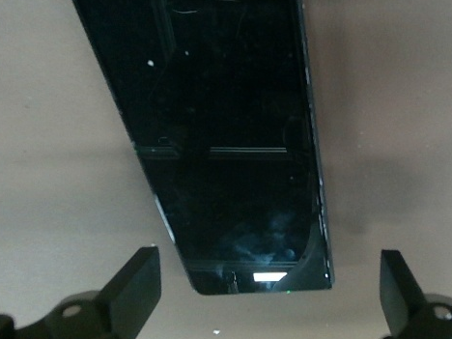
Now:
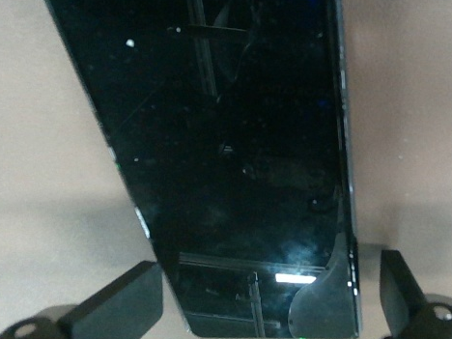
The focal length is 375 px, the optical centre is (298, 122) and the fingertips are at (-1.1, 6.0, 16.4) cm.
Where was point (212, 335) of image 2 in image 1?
[214, 293]
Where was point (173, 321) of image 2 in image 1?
[182, 281]
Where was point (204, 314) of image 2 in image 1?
[208, 270]
